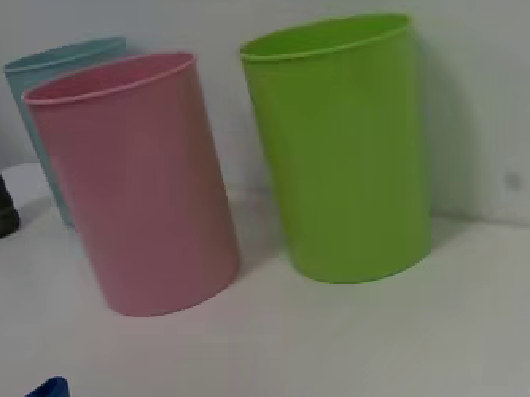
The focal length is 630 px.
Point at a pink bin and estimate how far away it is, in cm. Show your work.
Location: (137, 166)
Opposite edges: (70, 207), (217, 164)
Span in pixels = sqrt((217 - 70)^2 + (207 - 164)^2) = 153 px
Real span: about 13.9 cm
Depth = focal length * real span / span in pixels = 630 * 13.9 / 153 = 57.2 cm
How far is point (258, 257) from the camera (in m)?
0.67
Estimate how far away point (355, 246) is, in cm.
55.8
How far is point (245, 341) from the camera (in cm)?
53.5
